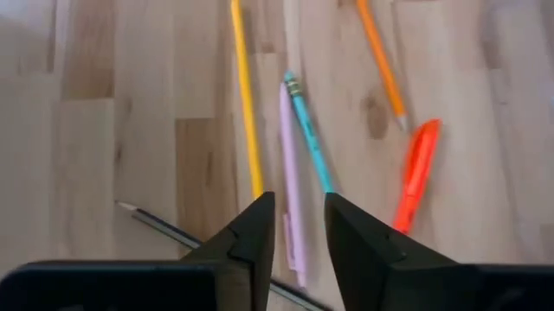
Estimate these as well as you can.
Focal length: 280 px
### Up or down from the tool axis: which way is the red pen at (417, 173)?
down

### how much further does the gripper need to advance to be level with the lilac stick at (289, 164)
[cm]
9.3

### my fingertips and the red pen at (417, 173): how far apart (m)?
0.128

